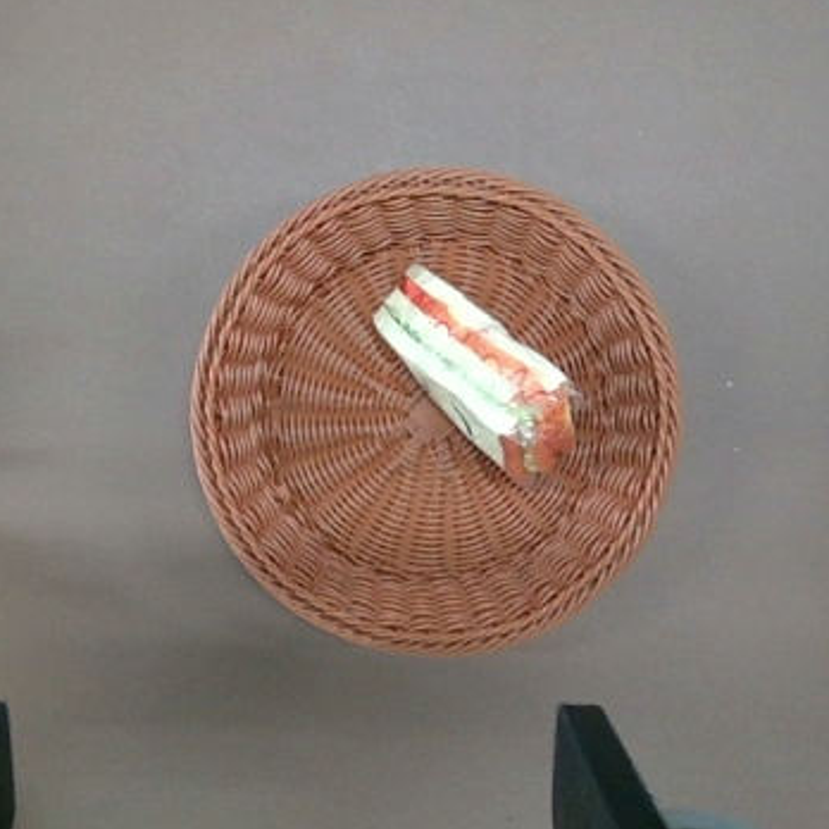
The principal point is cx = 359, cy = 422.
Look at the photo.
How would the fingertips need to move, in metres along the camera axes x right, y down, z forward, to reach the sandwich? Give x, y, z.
(0.076, -0.080, 0.335)
